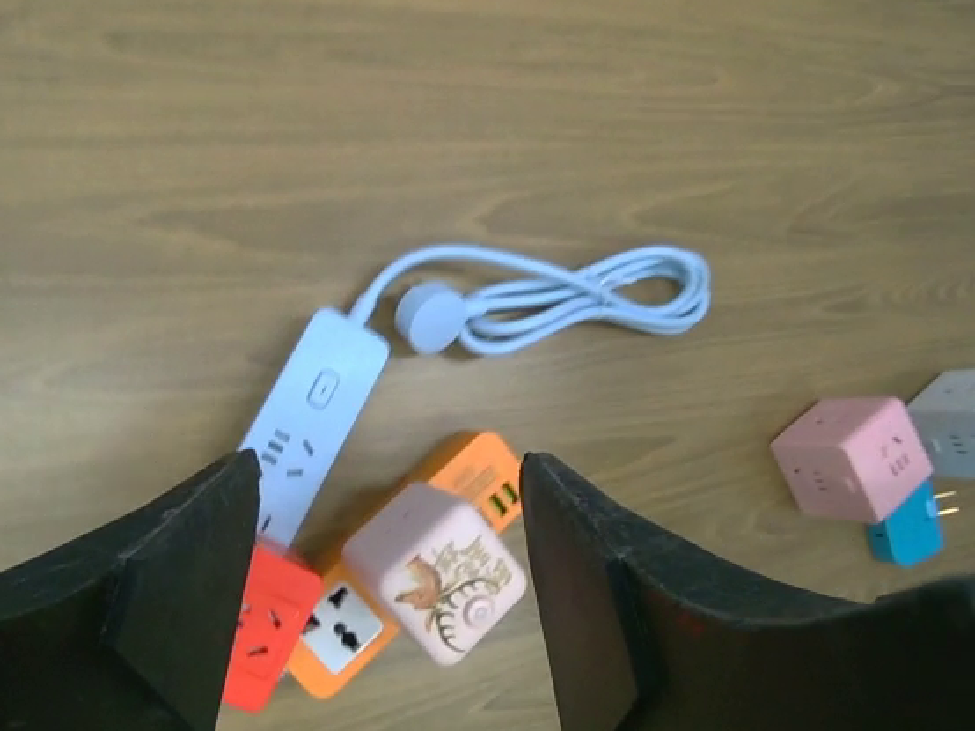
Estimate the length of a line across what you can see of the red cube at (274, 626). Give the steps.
True span ≈ 6.0 cm
Endpoints: (255, 713), (290, 560)
Span in pixels = √((290 − 255)² + (713 − 560)²) = 157 px
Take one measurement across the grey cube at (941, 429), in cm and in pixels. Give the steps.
True span ≈ 7.8 cm
Endpoints: (941, 374), (941, 476)
Span in pixels = 476 − 374 = 102 px
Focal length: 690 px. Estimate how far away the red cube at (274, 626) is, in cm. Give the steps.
Depth = focal length × true span ÷ span in pixels = 690 × 6.0 ÷ 157 = 26.4 cm
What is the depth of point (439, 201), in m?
0.40
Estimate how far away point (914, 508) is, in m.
0.49
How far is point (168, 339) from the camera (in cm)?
34.5
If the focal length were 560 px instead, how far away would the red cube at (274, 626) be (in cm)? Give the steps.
Depth = focal length × true span ÷ span in pixels = 560 × 6.0 ÷ 157 = 21.4 cm
